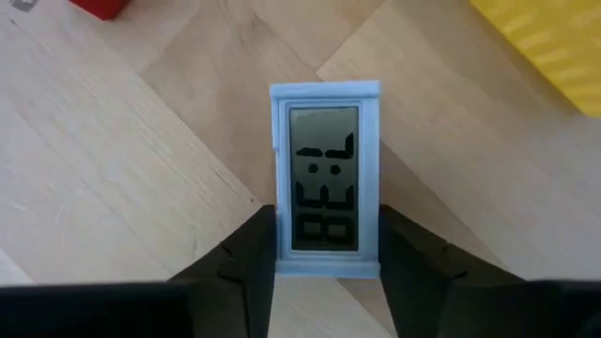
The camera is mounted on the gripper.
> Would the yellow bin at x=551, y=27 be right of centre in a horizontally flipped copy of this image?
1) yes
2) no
2) no
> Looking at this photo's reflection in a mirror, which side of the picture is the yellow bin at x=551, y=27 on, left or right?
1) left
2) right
1) left
